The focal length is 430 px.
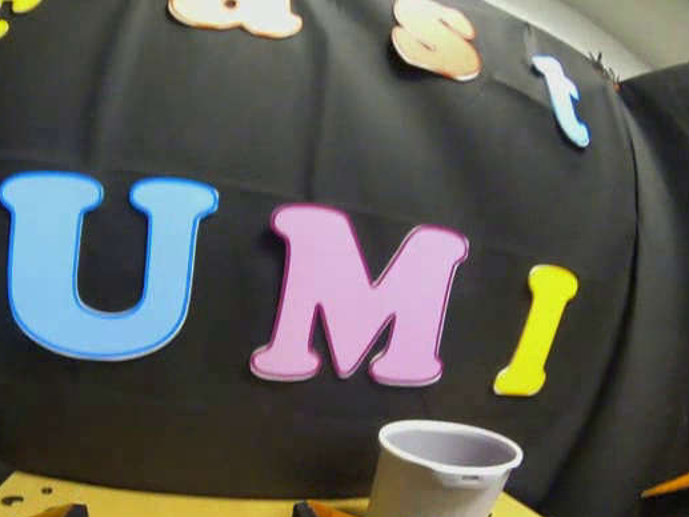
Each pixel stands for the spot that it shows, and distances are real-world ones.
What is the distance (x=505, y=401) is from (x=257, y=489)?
557 mm

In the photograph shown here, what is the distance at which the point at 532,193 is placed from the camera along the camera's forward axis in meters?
0.817

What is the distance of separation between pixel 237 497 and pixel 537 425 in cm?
72.5

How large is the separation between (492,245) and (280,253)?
40.5 centimetres

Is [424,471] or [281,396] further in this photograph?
[281,396]

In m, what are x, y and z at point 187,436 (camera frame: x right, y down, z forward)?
(-0.243, 0.331, 0.604)

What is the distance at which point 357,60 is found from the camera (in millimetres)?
668

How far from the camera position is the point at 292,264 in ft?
2.074

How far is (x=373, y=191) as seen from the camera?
0.689 m

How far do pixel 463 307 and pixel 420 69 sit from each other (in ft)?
1.599

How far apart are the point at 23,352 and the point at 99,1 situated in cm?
67.6

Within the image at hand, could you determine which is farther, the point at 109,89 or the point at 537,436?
the point at 537,436

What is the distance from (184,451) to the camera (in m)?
0.605

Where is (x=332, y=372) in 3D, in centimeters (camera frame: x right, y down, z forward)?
(-1.4, 21.2, 68.9)

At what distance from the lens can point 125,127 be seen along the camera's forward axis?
532mm

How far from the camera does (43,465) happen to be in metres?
0.508

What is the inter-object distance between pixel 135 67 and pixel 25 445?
735 mm

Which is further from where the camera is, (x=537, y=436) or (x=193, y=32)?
(x=537, y=436)

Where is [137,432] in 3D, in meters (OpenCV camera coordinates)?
(-0.319, 0.319, 0.571)

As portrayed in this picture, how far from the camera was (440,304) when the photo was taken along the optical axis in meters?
0.731

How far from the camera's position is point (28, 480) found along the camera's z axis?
19.86 inches
